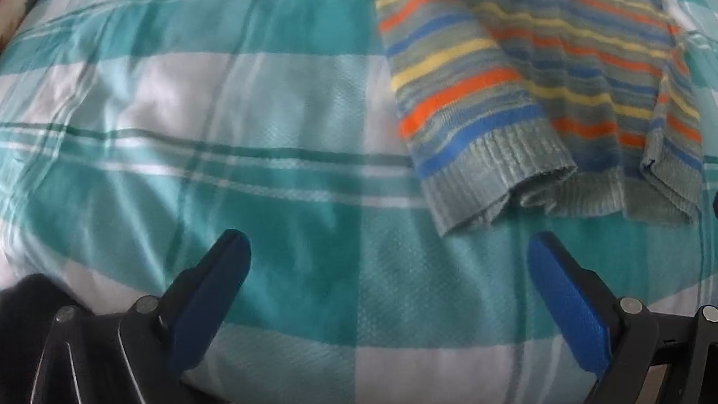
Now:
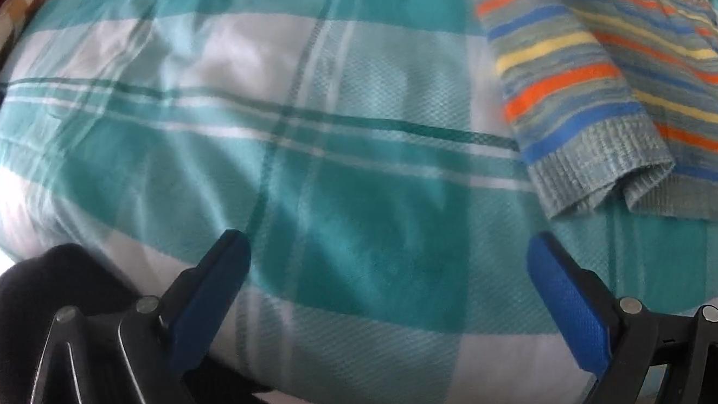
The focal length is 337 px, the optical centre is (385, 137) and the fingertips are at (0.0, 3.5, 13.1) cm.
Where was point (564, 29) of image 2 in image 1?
[460, 38]
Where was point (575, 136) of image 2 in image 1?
[465, 150]
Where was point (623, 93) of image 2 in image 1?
[518, 98]
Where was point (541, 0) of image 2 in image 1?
[434, 11]
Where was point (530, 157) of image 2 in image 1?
[423, 173]
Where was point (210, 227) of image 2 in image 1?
[141, 254]
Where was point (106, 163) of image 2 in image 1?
[60, 201]
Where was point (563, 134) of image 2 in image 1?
[454, 148]
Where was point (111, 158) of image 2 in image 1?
[64, 197]
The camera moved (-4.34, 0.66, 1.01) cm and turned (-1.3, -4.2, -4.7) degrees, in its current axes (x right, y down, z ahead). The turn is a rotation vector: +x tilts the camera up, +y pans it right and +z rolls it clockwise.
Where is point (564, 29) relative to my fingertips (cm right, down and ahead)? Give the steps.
Same point in image 1: (460, 38)
Lens distortion: too large to triangulate
Depth by eye ≈ 16.3 cm
Right of the camera ≈ 10.0 cm
Down from the camera ≈ -6.1 cm
From the fingertips = (right, down, depth) - fingertips = (10.0, -6.1, 16.3) - (0.0, 3.5, 13.1) = (10.0, -9.6, 3.2) cm
Between the fingers? no
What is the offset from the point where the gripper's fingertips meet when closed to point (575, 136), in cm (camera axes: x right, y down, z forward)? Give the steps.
Same point in image 1: (465, 150)
Lens distortion: too large to triangulate
Depth by eye ≈ 14.3 cm
Right of the camera ≈ 9.1 cm
Down from the camera ≈ 0.0 cm
From the fingertips = (right, down, depth) - fingertips = (9.1, 0.0, 14.3) - (0.0, 3.5, 13.1) = (9.1, -3.5, 1.2) cm
Between the fingers? no
